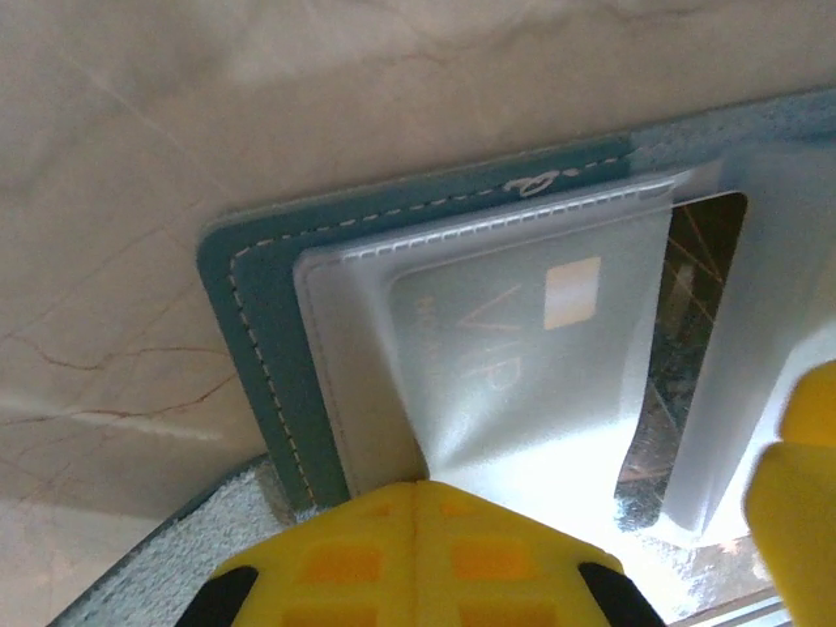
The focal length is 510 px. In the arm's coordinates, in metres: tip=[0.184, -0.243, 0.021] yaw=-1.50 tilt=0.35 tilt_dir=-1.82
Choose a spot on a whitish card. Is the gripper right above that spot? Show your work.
Whitish card: pixel (523, 340)
Spot straight below the gripper: (403, 481)
Error right in the image ≈ 0.016 m
Error up in the image ≈ 0.034 m
Image right, in the arm's axes = (cos(yaw), sin(yaw)) = (cos(-1.50), sin(-1.50)) = (0.071, -0.997)
Image up, in the arm's axes = (-sin(yaw), cos(yaw)) = (0.997, 0.071)
Move = error right * image right + error up * image up = 0.016 * (0.071, -0.997) + 0.034 * (0.997, 0.071) = (0.035, -0.014) m
Target = tip + move = (0.184, -0.243) + (0.035, -0.014) = (0.219, -0.257) m
Distance to move = sqrt(0.035^2 + (-0.014)^2) = 0.038 m
Lined up (within 0.02 m)? 0.038 >= 0.02, so no
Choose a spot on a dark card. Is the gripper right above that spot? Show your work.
Dark card: pixel (679, 353)
Spot straight below the gripper: (403, 481)
Error right in the image ≈ 0.047 m
Error up in the image ≈ 0.026 m
Image right, in the arm's axes = (cos(yaw), sin(yaw)) = (cos(-1.50), sin(-1.50)) = (0.071, -0.997)
Image up, in the arm's axes = (-sin(yaw), cos(yaw)) = (0.997, 0.071)
Move = error right * image right + error up * image up = 0.047 * (0.071, -0.997) + 0.026 * (0.997, 0.071) = (0.029, -0.045) m
Target = tip + move = (0.184, -0.243) + (0.029, -0.045) = (0.213, -0.288) m
Distance to move = sqrt(0.029^2 + (-0.045)^2) = 0.054 m
Lined up (within 0.02 m)? 0.054 >= 0.02, so no
